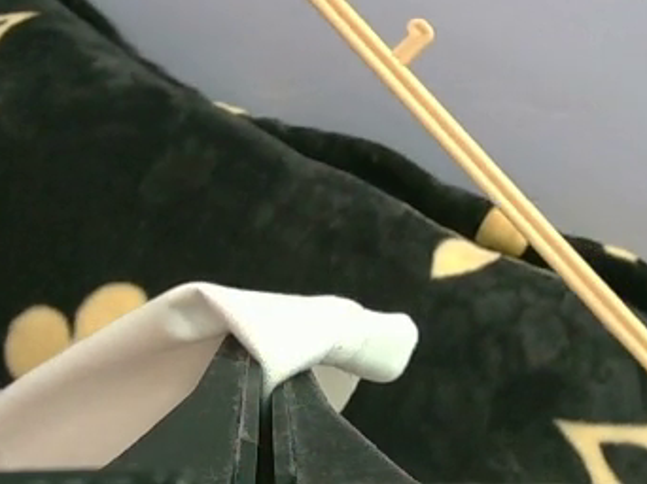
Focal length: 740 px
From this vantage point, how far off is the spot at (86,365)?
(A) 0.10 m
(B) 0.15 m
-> B
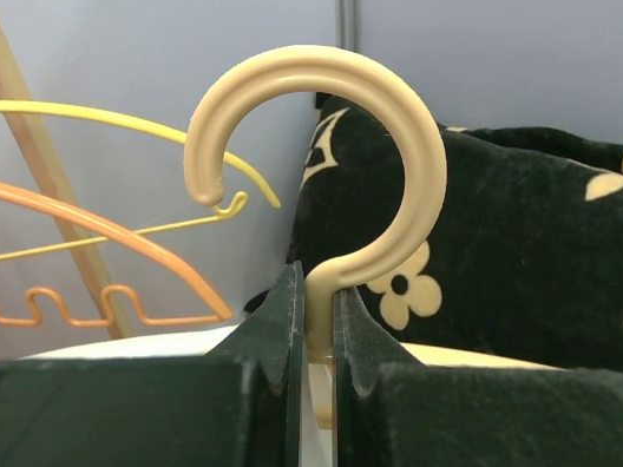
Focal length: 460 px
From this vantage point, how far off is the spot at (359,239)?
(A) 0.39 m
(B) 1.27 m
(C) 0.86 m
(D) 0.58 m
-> D
